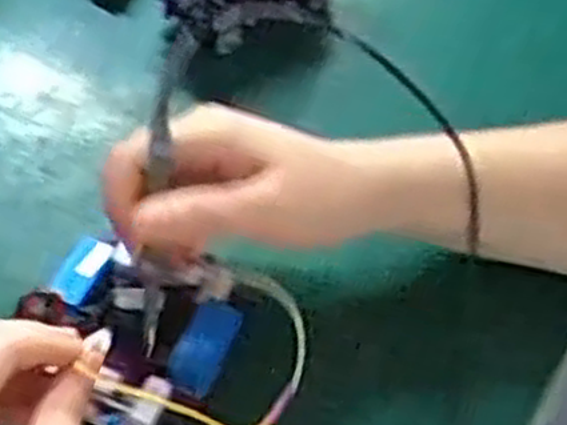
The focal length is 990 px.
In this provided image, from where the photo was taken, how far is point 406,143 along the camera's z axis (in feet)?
1.537

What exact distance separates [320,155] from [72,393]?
0.484 feet

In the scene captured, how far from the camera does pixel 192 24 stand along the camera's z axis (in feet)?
1.855

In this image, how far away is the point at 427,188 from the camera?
450 mm

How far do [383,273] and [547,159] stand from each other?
92 millimetres

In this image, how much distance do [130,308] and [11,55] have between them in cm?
19.6

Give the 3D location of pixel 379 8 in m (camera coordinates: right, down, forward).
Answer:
(0.059, -0.130, 0.650)

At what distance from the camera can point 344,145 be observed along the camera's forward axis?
0.453 metres

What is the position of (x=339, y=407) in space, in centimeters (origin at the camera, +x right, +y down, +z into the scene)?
(2.3, 8.7, 46.3)

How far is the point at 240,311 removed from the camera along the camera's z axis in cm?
46.2

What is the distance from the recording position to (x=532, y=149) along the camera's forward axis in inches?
18.62

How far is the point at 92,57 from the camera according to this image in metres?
0.571

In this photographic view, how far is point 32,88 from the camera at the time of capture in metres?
0.552

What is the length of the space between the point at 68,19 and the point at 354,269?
0.233m

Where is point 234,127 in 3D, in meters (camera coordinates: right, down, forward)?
(-0.021, -0.036, 0.428)

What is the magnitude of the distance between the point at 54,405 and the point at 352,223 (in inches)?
6.03

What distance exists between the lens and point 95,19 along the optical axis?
0.590 m
